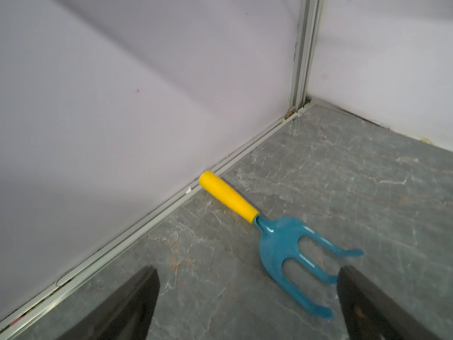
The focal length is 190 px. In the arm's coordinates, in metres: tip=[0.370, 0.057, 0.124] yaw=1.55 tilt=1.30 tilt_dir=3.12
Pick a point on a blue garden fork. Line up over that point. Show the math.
Blue garden fork: pixel (284, 230)
Spot straight below the gripper: (247, 327)
Gap right in the image ≈ 0.047 m
Gap up in the image ≈ 0.085 m
Image right, in the arm's axes = (cos(yaw), sin(yaw)) = (cos(1.55), sin(1.55)) = (0.021, 1.000)
Image up, in the arm's axes = (-sin(yaw), cos(yaw)) = (-1.000, 0.021)
Move = gap right * image right + gap up * image up = 0.047 * (0.021, 1.000) + 0.085 * (-1.000, 0.021) = (-0.084, 0.049) m
Goal = tip + move = (0.370, 0.057) + (-0.084, 0.049) = (0.286, 0.106) m
Length of the move = sqrt((-0.084)^2 + 0.049^2) = 0.097 m
Already lined up (within 0.02 m)? 0.097 >= 0.02, so no
